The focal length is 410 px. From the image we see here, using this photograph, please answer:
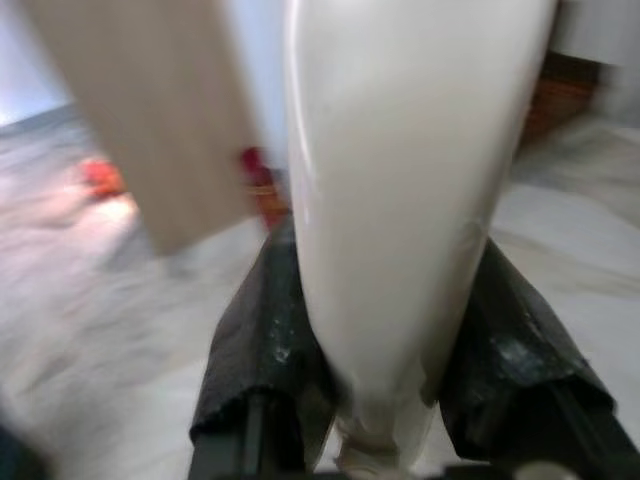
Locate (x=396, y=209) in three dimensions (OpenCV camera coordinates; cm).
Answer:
(1.4, -0.5, 7.7)

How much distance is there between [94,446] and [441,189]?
1079 mm

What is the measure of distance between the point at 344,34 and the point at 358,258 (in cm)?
4.1

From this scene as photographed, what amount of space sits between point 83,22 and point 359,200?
110.9cm

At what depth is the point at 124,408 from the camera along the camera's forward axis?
3.077 feet

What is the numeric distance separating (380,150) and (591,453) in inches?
2.79

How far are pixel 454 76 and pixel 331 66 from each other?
0.021 meters

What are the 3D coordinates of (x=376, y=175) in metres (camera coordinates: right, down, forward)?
(0.010, -0.011, 0.075)

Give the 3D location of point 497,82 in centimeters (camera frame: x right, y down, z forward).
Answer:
(3.0, -2.5, 6.8)

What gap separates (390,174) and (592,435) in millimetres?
64

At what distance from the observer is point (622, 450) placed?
80 mm

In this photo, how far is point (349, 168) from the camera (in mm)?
75

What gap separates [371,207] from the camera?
78 mm

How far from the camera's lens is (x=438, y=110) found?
0.069 m

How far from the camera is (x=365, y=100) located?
71 millimetres

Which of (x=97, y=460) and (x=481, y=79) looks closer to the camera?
(x=481, y=79)

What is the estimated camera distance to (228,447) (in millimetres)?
82

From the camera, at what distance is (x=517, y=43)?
6.6 cm

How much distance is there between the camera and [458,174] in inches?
2.89

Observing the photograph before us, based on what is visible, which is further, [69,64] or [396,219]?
[69,64]
